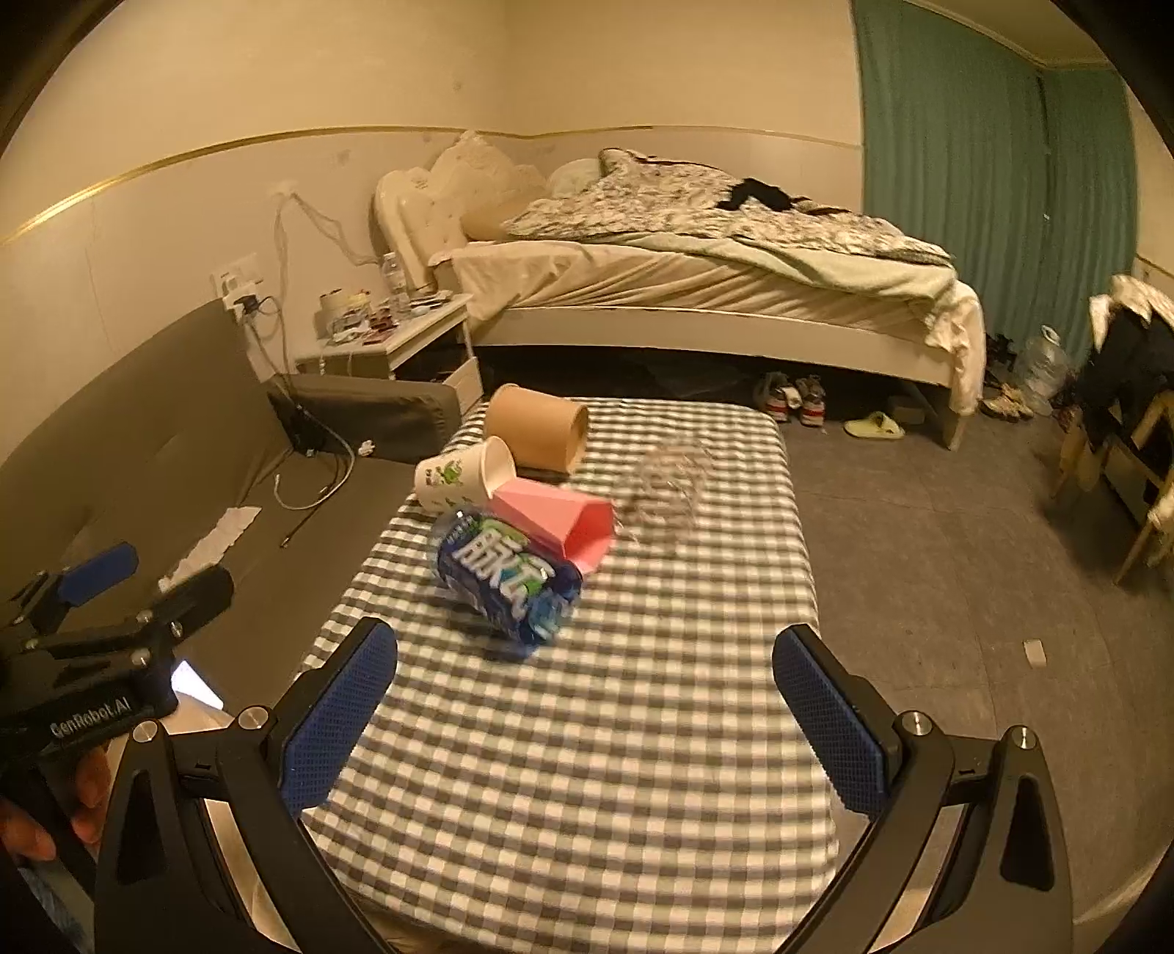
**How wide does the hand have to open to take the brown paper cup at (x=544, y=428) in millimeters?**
104

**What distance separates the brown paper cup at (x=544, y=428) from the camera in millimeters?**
431

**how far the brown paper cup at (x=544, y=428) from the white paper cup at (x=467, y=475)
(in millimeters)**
91

